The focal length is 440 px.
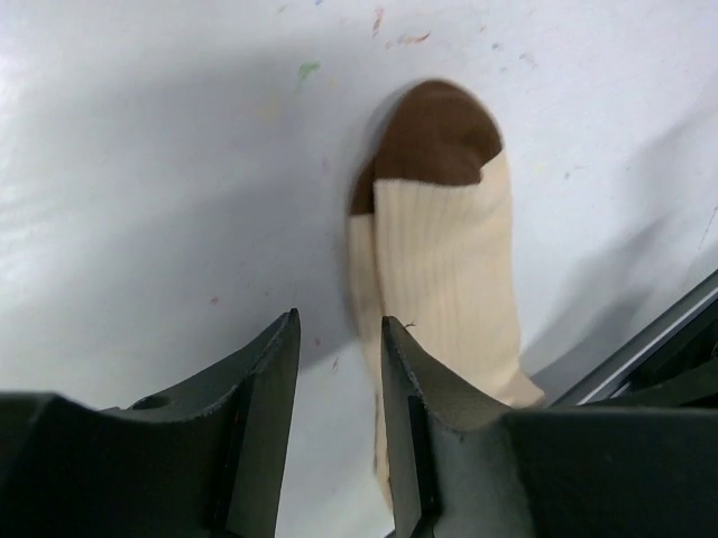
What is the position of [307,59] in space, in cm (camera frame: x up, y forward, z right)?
(6.6, 13.6, -1.5)

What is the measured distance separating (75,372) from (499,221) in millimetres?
169

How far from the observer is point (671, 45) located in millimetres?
228

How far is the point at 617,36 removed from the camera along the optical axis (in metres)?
0.21

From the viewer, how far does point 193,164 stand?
12.8 centimetres

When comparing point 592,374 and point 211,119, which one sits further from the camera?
point 592,374

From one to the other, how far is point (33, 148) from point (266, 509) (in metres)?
0.10

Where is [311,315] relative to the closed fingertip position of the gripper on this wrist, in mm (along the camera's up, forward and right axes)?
(2, 14, -11)

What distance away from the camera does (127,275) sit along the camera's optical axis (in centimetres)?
12.7

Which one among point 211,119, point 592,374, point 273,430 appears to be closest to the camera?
point 273,430

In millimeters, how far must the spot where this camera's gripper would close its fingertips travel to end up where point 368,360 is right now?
39

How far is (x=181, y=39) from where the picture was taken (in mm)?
118

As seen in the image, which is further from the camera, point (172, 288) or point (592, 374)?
point (592, 374)

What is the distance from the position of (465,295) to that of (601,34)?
13.7 centimetres

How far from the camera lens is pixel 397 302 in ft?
0.58

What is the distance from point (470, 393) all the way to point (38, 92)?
12.2 cm

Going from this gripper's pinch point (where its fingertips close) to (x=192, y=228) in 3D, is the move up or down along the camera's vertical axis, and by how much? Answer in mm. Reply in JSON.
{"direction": "up", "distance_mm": 31}

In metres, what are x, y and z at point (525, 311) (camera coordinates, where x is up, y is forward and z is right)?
(-0.020, 0.228, 0.088)

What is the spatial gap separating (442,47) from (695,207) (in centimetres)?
24.0

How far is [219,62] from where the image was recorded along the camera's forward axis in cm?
12.4

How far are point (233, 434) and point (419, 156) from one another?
0.381 ft

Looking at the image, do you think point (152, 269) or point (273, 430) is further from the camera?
point (152, 269)

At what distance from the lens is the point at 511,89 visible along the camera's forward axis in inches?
7.14

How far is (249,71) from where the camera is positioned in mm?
129

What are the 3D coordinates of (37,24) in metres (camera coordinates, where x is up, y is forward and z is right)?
(0.058, 0.102, -0.075)

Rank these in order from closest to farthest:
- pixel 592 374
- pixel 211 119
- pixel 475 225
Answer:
pixel 211 119 < pixel 475 225 < pixel 592 374

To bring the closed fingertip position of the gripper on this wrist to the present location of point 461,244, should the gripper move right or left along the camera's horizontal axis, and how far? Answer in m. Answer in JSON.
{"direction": "right", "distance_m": 0.049}
